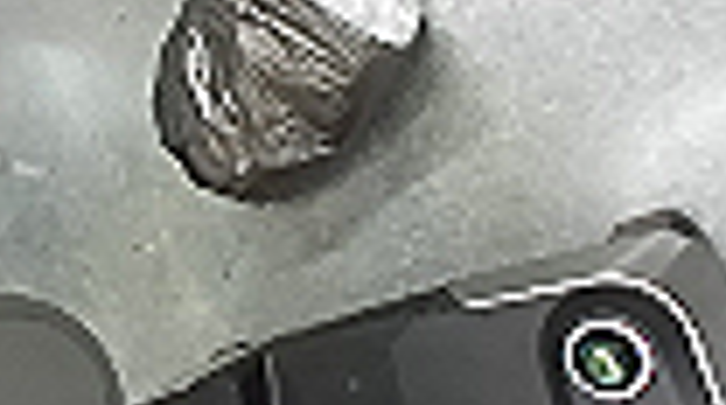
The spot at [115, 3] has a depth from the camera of 113.1 cm.
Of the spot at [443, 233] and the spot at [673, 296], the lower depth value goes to the spot at [673, 296].
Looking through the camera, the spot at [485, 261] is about 75.6 cm away.
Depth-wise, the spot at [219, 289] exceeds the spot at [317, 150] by 27.9 cm.
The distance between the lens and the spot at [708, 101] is 63.1 cm.
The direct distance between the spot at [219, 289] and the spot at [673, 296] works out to 74.4 cm.
